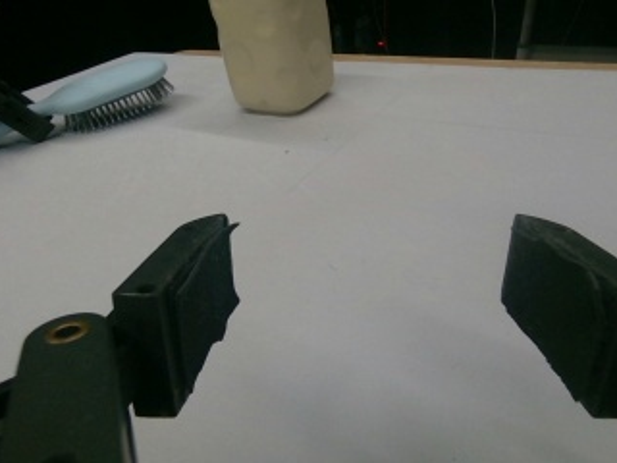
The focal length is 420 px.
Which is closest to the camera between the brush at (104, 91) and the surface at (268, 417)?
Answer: The surface at (268, 417).
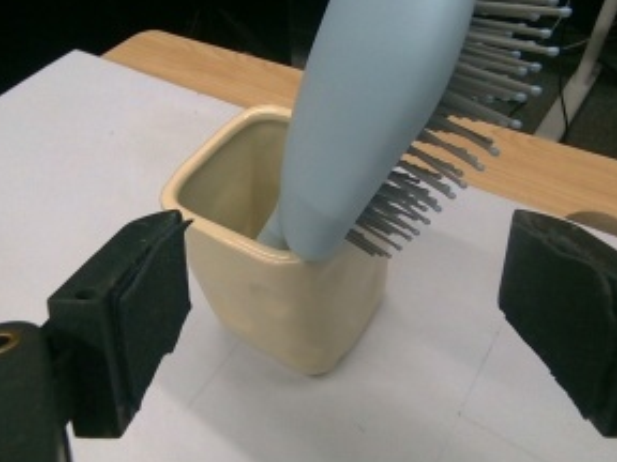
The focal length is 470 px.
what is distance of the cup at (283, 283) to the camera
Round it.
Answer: 0.18 metres.
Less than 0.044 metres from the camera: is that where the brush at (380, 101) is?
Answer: No.
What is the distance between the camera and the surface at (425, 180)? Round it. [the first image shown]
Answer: 0.26 metres.
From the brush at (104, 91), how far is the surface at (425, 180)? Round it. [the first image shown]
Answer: 0.31 metres.
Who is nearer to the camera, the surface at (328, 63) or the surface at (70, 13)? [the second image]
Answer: The surface at (328, 63).
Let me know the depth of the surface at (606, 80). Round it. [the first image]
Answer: 0.35 metres.
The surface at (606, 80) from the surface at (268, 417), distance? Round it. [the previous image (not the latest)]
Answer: 0.39 metres.
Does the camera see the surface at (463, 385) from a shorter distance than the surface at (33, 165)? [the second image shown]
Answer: Yes.
